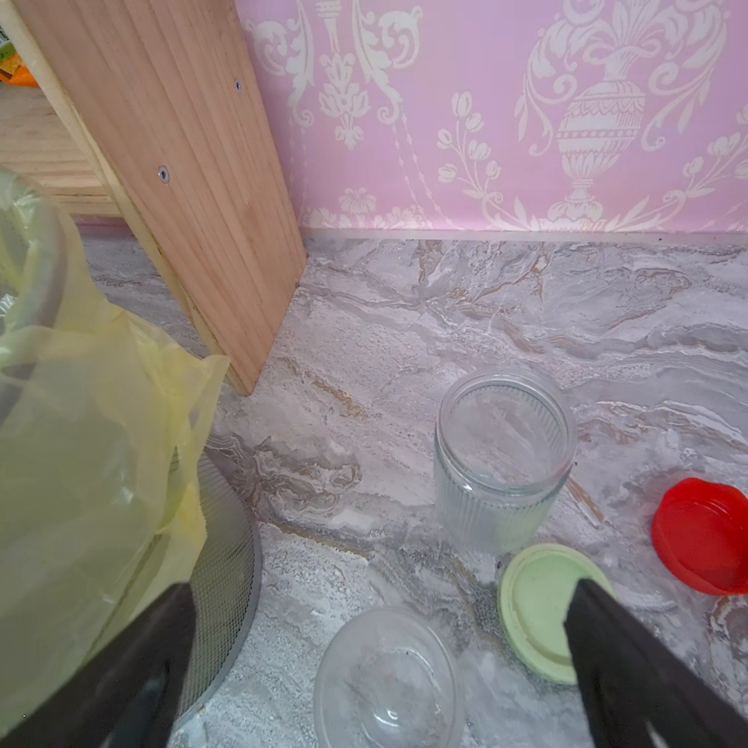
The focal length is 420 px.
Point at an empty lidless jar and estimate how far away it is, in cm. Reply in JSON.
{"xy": [503, 472], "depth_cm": 22.2}
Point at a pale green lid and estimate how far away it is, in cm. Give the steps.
Location: (543, 608)
Edges: (523, 663), (573, 549)
Size in pixels = sqrt((573 - 523)^2 + (663 - 549)^2) = 124 px
Real size: about 8.0 cm
Depth = focal length * real size / size in pixels = 420 * 8.0 / 124 = 27.1 cm
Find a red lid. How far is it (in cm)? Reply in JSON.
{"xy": [714, 538], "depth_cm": 30.8}
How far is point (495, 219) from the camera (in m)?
0.55
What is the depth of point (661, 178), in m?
0.48
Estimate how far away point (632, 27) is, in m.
0.38
